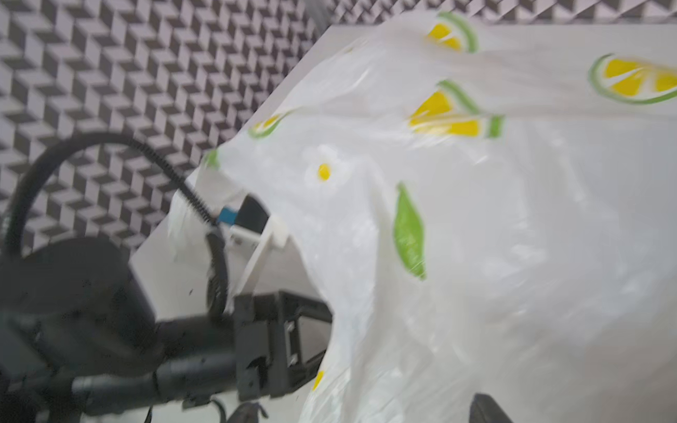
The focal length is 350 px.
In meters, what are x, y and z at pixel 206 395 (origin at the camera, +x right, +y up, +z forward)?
(-0.088, -0.115, 0.234)

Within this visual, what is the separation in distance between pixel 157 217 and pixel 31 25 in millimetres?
301

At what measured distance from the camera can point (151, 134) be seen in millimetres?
575

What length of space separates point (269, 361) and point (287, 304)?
0.120 feet

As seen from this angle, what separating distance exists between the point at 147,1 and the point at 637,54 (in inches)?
24.37

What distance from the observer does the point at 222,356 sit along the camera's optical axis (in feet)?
0.746

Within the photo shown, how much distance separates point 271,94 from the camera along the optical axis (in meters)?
0.680

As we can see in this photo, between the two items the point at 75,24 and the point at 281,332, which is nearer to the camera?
the point at 281,332

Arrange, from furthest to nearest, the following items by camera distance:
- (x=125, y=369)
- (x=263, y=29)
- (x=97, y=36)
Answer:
(x=263, y=29) > (x=97, y=36) > (x=125, y=369)

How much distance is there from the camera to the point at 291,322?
0.248m

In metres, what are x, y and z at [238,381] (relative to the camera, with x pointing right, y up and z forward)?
(-0.063, -0.101, 0.221)

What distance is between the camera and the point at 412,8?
1.863 ft

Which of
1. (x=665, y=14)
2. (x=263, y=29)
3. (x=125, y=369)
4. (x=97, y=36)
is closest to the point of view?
(x=125, y=369)

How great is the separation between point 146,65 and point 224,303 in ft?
1.480

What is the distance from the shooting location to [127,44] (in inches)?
20.12

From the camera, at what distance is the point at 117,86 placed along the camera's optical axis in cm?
52.1

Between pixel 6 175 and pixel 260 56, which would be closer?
pixel 6 175

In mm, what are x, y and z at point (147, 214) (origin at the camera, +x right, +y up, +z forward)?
(-331, -6, 610)

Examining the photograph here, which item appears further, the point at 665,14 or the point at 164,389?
the point at 665,14

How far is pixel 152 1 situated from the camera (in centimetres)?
51.4

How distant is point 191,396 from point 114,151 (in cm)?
44.7

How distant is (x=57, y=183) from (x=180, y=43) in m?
0.269

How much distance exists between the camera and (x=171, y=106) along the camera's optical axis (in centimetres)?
58.2
